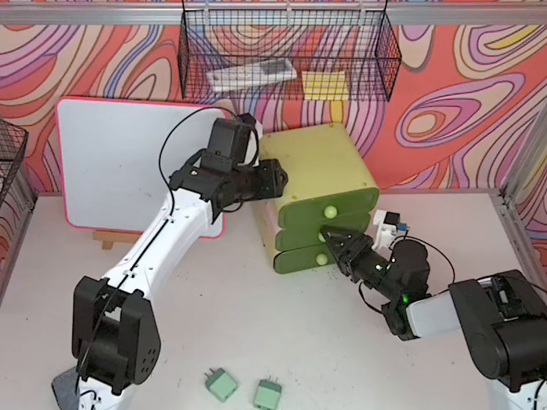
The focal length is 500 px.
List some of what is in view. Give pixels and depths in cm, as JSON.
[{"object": "yellow sponge in back basket", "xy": [335, 84], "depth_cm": 92.7}, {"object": "grey remote in back basket", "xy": [252, 74], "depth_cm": 90.5}]
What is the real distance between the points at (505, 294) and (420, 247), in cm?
19.8
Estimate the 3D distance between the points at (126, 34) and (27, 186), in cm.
47.1
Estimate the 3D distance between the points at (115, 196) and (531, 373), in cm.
80.1
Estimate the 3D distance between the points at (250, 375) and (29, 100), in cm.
72.6
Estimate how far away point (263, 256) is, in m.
1.090
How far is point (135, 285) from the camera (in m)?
0.587
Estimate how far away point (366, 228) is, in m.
1.024
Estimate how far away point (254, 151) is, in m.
0.790
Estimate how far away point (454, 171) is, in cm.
123.0
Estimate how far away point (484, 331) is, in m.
0.589
